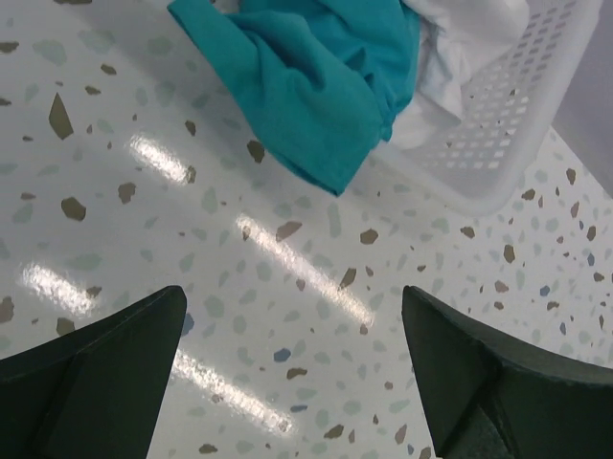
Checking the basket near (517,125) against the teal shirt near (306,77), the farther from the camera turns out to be the basket.
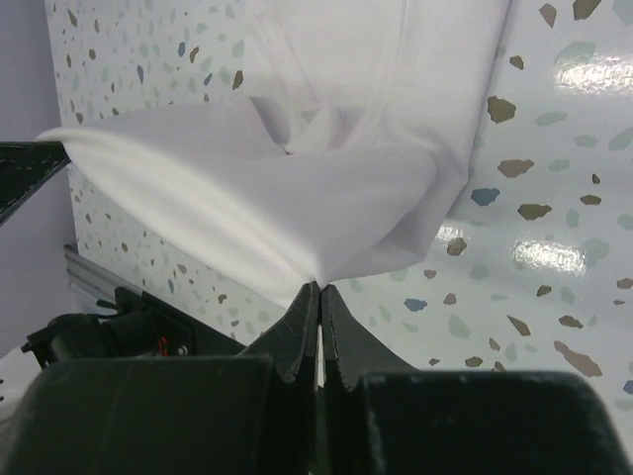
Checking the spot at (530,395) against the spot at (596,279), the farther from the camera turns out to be the spot at (596,279).
